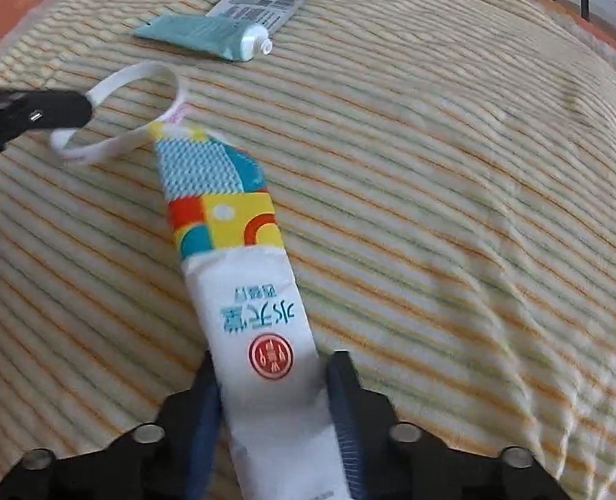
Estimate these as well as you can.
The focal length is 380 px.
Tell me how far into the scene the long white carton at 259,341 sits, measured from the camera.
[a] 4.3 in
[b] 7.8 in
[a] 4.3 in
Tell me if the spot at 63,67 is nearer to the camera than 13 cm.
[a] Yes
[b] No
[b] No
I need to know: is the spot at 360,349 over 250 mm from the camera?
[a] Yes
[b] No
[b] No
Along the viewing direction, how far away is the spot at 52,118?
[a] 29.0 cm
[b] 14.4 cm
[b] 14.4 cm
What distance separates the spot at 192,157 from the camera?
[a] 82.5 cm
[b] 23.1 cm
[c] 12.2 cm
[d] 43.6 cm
[c] 12.2 cm
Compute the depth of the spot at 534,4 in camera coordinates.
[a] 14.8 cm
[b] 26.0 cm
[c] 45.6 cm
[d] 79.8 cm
[b] 26.0 cm
